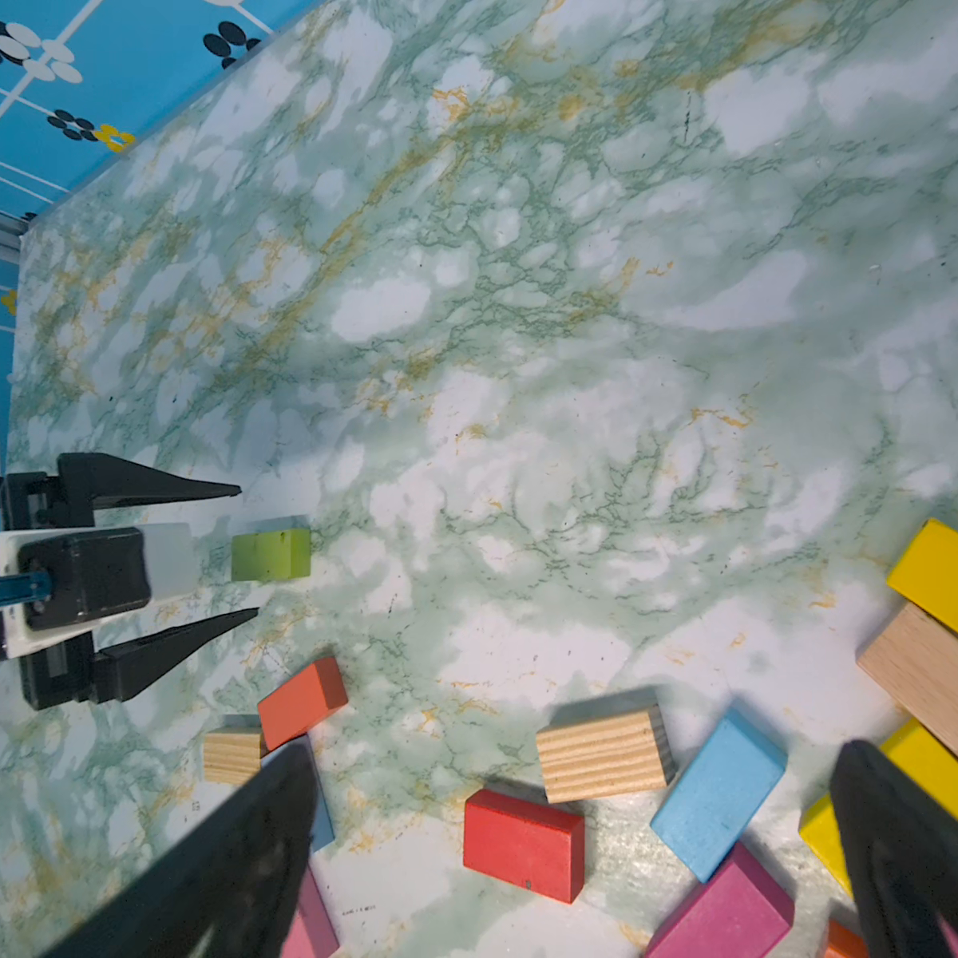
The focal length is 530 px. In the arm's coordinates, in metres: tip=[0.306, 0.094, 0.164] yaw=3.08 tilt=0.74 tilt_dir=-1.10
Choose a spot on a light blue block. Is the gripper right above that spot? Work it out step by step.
Light blue block: at (735, 769)
Spot straight below the gripper: (710, 649)
Gap right in the picture ≈ 0.011 m
Gap up in the picture ≈ -0.040 m
Picture right, in the arm's axes = (cos(yaw), sin(yaw)) = (cos(3.08), sin(3.08)) = (-0.998, 0.062)
Picture up, in the arm's axes = (-sin(yaw), cos(yaw)) = (-0.062, -0.998)
Move = gap right · picture right + gap up · picture up = 0.011 · (-0.998, 0.062) + (-0.040) · (-0.062, -0.998) = (-0.008, 0.041) m
Target = tip + move = (0.306, 0.094) + (-0.008, 0.041) = (0.298, 0.135) m
Distance to move = √((-0.008)² + 0.041²) = 0.042 m
Lined up (within 0.02 m)? 0.042 ≥ 0.02, so no
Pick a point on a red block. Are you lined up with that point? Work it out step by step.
Red block: at (523, 840)
Spot straight below the gripper: (710, 649)
Gap right in the picture ≈ -0.084 m
Gap up in the picture ≈ -0.082 m
Picture right, in the arm's axes = (cos(yaw), sin(yaw)) = (cos(3.08), sin(3.08)) = (-0.998, 0.062)
Picture up, in the arm's axes = (-sin(yaw), cos(yaw)) = (-0.062, -0.998)
Move = gap right · picture right + gap up · picture up = -0.084 · (-0.998, 0.062) + (-0.082) · (-0.062, -0.998) = (0.089, 0.077) m
Target = tip + move = (0.306, 0.094) + (0.089, 0.077) = (0.395, 0.171) m
Distance to move = √(0.089² + 0.077²) = 0.118 m
Lined up (within 0.02 m)? 0.118 ≥ 0.02, so no
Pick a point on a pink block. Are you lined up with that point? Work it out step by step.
Pink block: at (730, 920)
Spot straight below the gripper: (710, 649)
Gap right in the picture ≈ 0.007 m
Gap up in the picture ≈ -0.091 m
Picture right, in the arm's axes = (cos(yaw), sin(yaw)) = (cos(3.08), sin(3.08)) = (-0.998, 0.062)
Picture up, in the arm's axes = (-sin(yaw), cos(yaw)) = (-0.062, -0.998)
Move = gap right · picture right + gap up · picture up = 0.007 · (-0.998, 0.062) + (-0.091) · (-0.062, -0.998) = (-0.001, 0.091) m
Target = tip + move = (0.306, 0.094) + (-0.001, 0.091) = (0.305, 0.185) m
Distance to move = √((-0.001)² + 0.091²) = 0.091 m
Lined up (within 0.02 m)? 0.091 ≥ 0.02, so no
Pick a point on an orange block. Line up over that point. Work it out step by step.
Orange block: at (310, 696)
Spot straight below the gripper: (710, 649)
Gap right in the picture ≈ -0.224 m
Gap up in the picture ≈ -0.039 m
Picture right, in the arm's axes = (cos(yaw), sin(yaw)) = (cos(3.08), sin(3.08)) = (-0.998, 0.062)
Picture up, in the arm's axes = (-sin(yaw), cos(yaw)) = (-0.062, -0.998)
Move = gap right · picture right + gap up · picture up = -0.224 · (-0.998, 0.062) + (-0.039) · (-0.062, -0.998) = (0.226, 0.025) m
Target = tip + move = (0.306, 0.094) + (0.226, 0.025) = (0.532, 0.119) m
Distance to move = √(0.226² + 0.025²) = 0.227 m
Lined up to begin with (within 0.02 m)? 0.227 ≥ 0.02, so no
